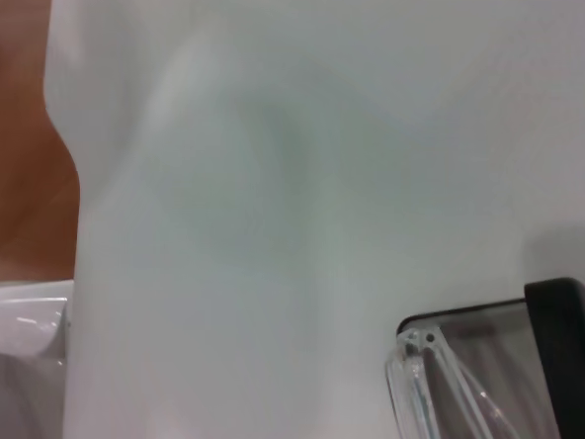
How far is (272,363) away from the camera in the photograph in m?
0.28

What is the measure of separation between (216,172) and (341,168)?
6.3cm

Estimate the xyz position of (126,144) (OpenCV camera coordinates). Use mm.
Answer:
(-85, -38, 311)

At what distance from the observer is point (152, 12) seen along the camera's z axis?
0.33 metres

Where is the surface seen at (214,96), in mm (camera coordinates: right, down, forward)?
(-40, -64, 312)

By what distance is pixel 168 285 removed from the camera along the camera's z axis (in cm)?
29.2

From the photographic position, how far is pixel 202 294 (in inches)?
11.38

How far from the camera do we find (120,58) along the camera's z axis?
1.059ft

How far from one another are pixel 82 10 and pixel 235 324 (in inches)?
7.55

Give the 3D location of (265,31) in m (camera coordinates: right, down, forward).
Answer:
(-0.014, -0.099, 0.315)

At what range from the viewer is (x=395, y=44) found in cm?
30.3

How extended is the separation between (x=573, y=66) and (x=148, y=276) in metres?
0.23

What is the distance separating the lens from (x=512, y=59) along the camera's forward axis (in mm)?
294

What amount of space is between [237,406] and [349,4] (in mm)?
208

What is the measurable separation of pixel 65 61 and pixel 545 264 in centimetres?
26.4

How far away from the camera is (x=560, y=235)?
271 mm

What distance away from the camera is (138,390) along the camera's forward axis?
0.28 metres

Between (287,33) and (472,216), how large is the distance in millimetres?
134
